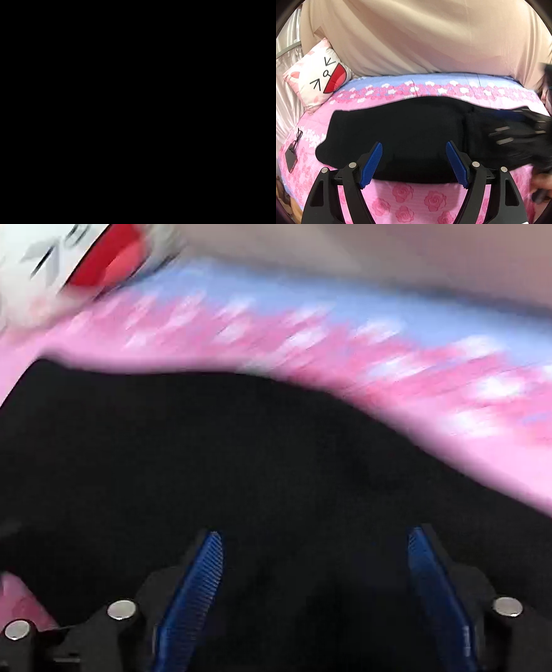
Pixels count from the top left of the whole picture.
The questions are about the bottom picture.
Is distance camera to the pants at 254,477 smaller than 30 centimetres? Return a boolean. True
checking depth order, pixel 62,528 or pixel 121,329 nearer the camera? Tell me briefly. That would be pixel 62,528.
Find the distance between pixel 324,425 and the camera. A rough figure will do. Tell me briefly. Around 24 centimetres.
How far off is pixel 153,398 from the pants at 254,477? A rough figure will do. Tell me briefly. About 14 centimetres.
